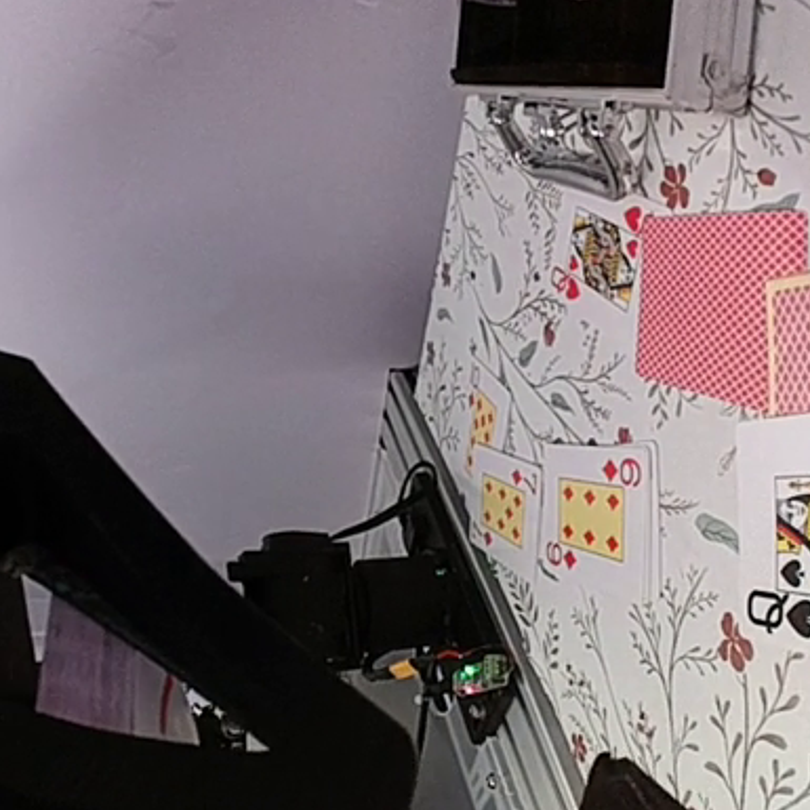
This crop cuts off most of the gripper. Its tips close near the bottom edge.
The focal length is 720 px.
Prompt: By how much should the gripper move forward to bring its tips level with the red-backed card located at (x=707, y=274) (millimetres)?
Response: 162 mm

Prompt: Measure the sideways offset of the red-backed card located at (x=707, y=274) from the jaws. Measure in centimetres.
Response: Right by 12.6 cm

